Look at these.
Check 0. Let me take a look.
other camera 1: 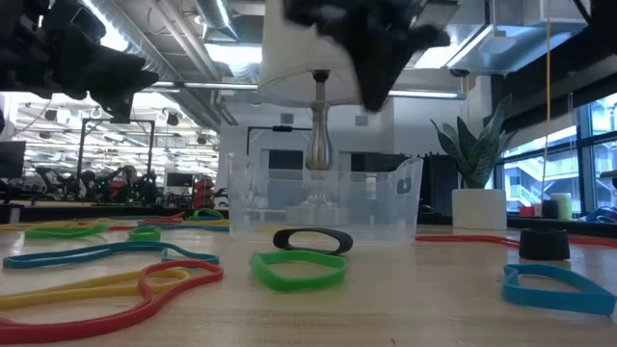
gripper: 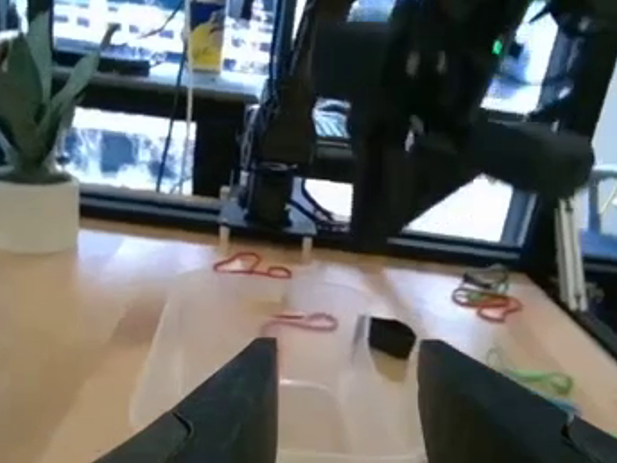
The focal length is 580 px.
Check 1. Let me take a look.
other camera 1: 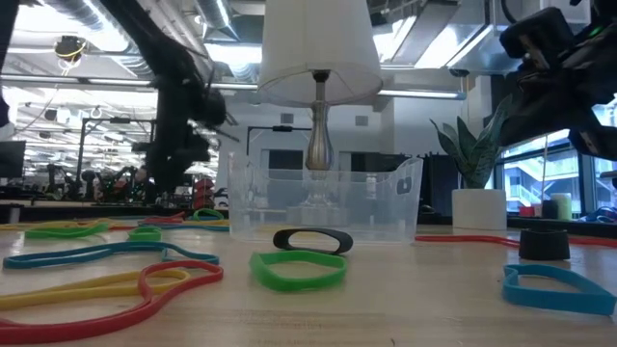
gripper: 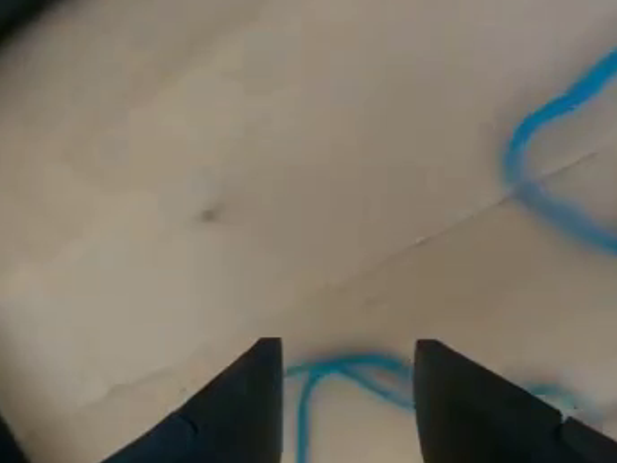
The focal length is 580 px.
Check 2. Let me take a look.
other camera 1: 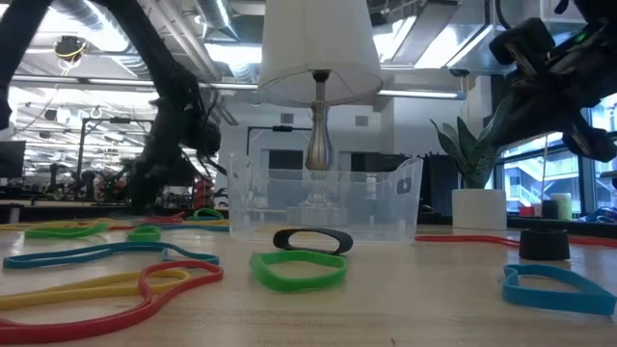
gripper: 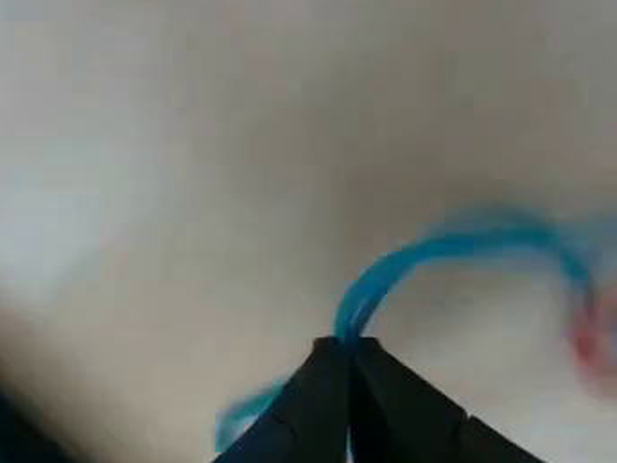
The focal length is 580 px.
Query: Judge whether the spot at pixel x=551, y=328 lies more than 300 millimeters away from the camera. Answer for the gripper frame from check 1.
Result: nope
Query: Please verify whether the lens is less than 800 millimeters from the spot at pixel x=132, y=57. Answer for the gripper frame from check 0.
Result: nope
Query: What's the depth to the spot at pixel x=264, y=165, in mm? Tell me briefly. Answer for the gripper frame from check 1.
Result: Looks like 151 millimeters.
